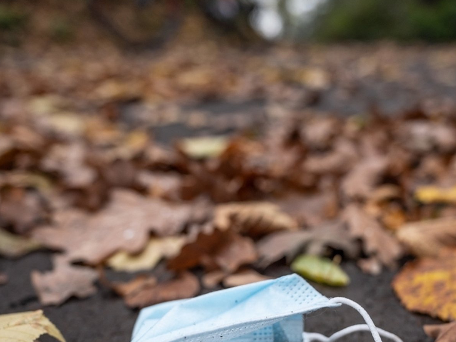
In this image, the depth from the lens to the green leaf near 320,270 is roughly 0.370 m.
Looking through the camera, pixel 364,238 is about 0.400 m away.
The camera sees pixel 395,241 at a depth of 0.402 m.
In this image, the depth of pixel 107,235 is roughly 0.428 m.
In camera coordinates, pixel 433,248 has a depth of 0.382 m.
